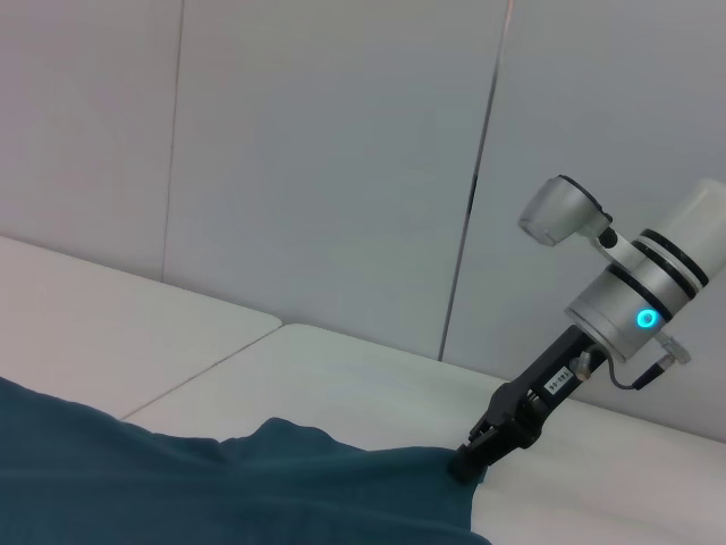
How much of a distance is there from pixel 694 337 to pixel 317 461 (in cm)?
42.9

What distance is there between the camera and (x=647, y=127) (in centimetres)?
69.9

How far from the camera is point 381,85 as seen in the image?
787 mm

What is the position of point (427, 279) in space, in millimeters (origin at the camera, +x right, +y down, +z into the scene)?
(84, 3, 810)

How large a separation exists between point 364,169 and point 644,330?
0.420m

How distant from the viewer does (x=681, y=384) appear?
2.403 ft

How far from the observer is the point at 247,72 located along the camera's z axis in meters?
0.842

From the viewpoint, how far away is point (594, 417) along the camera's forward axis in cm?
73.4

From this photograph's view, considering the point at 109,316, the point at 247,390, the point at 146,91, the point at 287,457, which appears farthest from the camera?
the point at 146,91

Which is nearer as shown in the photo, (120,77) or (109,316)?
(109,316)

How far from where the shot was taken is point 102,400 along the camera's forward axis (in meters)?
0.594

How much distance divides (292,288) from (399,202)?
7.18 inches

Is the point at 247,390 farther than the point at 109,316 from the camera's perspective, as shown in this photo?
No

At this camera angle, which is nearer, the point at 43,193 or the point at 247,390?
the point at 247,390

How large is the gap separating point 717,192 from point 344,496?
0.334 meters

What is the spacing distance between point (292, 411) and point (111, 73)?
0.538 m

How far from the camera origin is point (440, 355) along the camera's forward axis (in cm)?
82.0

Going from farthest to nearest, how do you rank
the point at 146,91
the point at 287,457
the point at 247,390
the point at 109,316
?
the point at 146,91 > the point at 109,316 > the point at 247,390 > the point at 287,457

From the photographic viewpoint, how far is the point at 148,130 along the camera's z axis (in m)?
0.903

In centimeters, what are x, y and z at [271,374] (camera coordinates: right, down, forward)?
(-8.6, 9.9, 70.4)

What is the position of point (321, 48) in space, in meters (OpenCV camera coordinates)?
(-0.039, -0.265, 0.804)

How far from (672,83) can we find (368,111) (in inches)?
12.48

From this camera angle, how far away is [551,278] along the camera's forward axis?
76.0 centimetres
